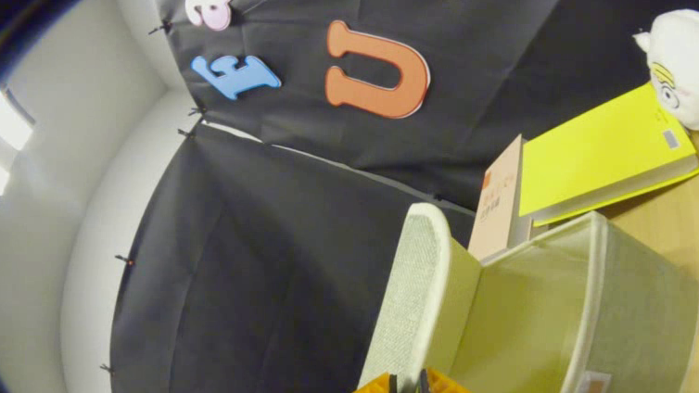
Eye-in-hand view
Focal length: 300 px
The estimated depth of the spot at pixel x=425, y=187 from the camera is 101.4cm.
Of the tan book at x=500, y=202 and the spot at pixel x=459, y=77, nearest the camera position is the tan book at x=500, y=202.
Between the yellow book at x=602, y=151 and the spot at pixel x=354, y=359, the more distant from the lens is the spot at pixel x=354, y=359.
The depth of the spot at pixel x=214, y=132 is 118.6cm.
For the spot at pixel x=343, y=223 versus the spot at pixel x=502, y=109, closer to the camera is the spot at pixel x=502, y=109.
